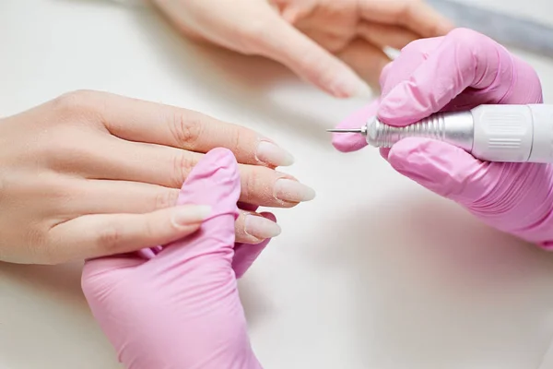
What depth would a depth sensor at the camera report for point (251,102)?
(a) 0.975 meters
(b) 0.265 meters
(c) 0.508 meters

c

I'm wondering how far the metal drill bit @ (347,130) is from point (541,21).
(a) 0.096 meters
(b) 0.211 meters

b

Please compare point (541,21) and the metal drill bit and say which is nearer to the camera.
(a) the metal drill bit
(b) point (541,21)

a

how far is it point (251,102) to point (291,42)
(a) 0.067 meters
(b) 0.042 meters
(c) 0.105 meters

b

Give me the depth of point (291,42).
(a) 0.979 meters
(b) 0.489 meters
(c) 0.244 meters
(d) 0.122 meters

b

